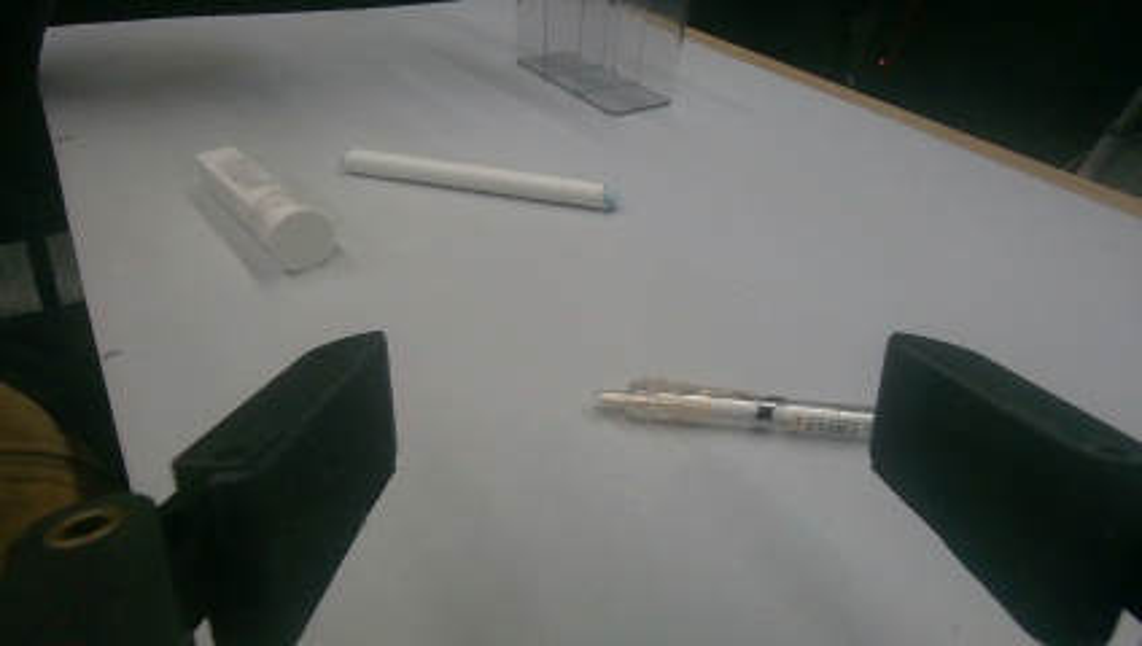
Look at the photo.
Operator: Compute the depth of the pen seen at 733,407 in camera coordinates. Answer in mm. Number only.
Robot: 198
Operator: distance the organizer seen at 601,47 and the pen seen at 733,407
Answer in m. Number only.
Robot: 0.298
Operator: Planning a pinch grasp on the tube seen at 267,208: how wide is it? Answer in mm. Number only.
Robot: 22
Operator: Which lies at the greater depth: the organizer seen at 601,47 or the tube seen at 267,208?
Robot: organizer
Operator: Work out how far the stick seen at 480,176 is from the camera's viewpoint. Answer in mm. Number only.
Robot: 300
